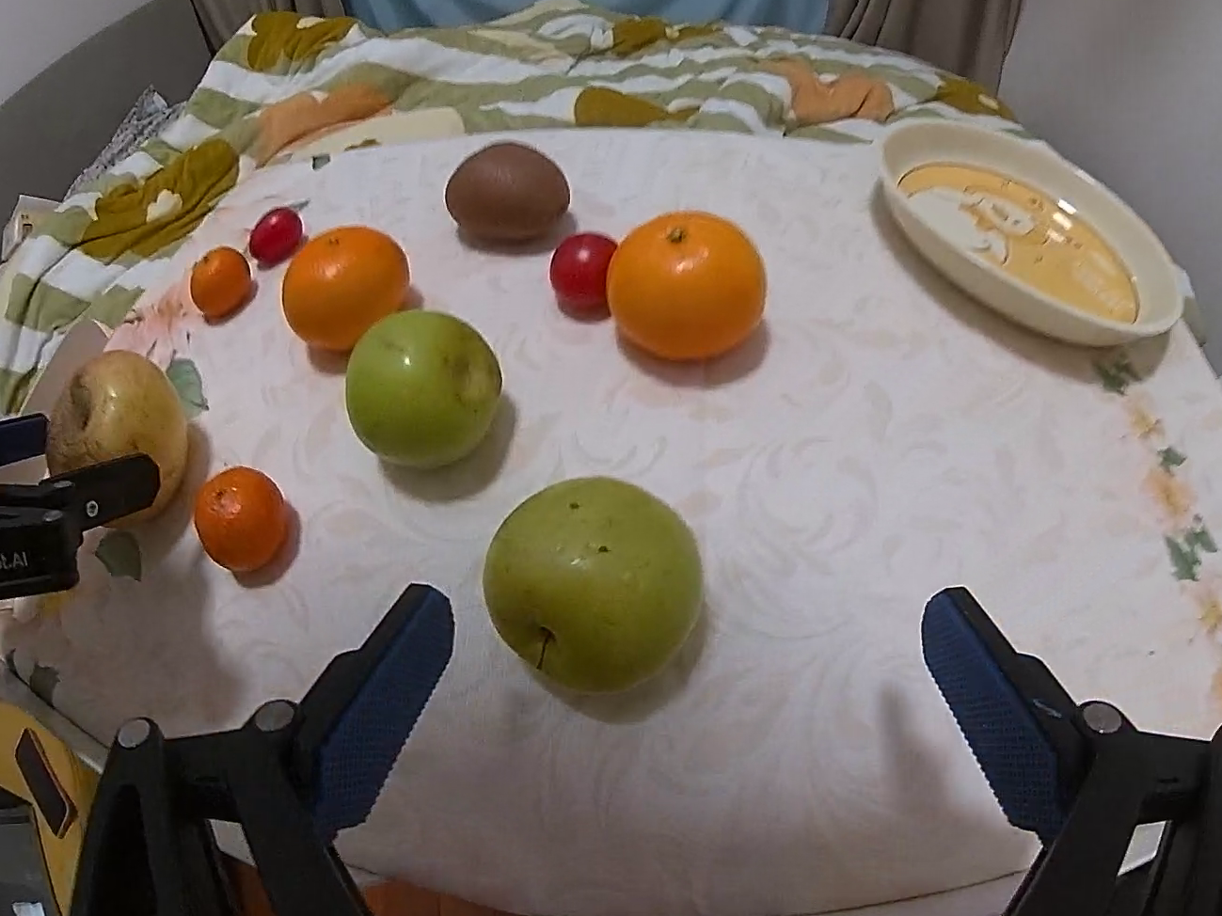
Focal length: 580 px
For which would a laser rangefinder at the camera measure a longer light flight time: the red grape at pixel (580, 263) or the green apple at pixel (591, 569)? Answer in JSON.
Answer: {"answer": "the red grape"}
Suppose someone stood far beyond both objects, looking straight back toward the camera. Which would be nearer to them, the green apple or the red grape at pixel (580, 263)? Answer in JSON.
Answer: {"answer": "the red grape"}
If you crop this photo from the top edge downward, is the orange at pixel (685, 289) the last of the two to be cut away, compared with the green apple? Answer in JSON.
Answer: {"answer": "no"}
